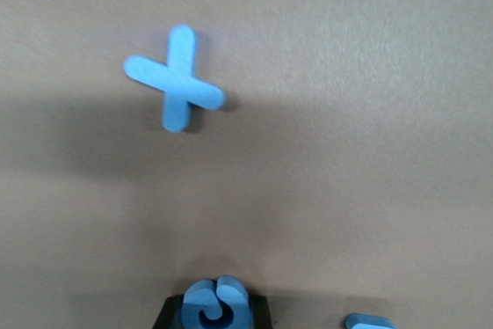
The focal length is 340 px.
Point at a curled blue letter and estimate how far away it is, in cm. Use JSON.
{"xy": [202, 325], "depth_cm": 14.6}
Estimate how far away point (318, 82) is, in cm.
12.7
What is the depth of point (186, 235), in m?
0.145
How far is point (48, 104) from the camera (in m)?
0.133
